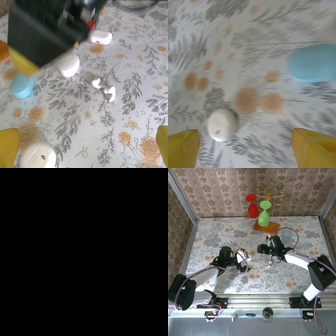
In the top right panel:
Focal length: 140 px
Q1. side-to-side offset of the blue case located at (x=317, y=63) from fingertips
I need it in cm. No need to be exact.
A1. 8cm to the right, more or less.

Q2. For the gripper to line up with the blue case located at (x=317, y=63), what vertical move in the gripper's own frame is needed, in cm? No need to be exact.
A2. Shift 3cm up to line up.

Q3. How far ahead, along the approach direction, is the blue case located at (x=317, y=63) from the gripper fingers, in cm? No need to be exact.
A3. Around 7cm forward.

